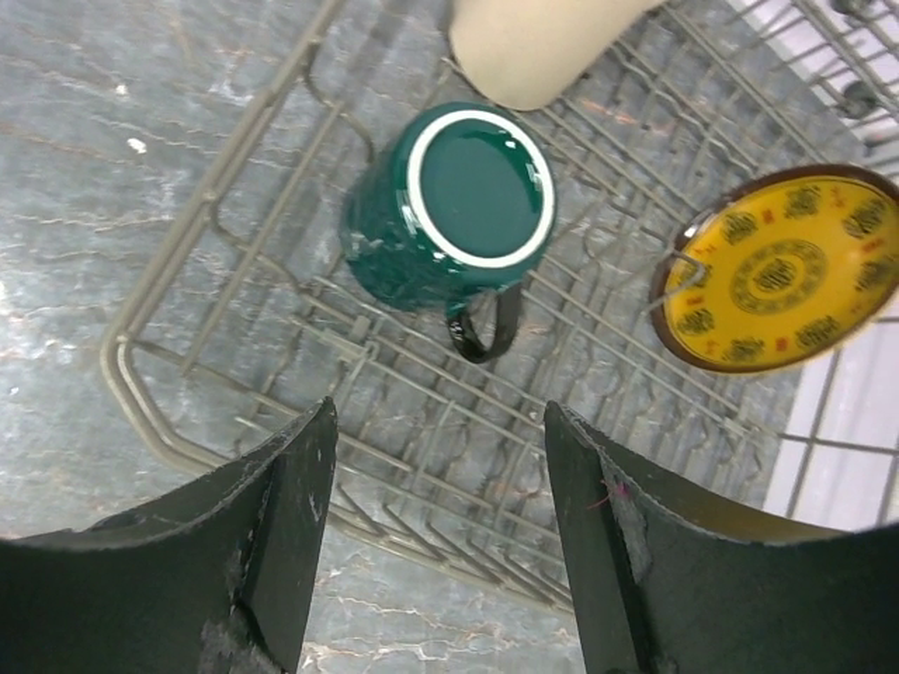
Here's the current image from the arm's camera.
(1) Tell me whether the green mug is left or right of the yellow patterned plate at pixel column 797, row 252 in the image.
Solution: left
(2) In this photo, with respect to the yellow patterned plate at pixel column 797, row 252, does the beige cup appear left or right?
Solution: left
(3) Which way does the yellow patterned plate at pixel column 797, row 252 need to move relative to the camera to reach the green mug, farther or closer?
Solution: closer
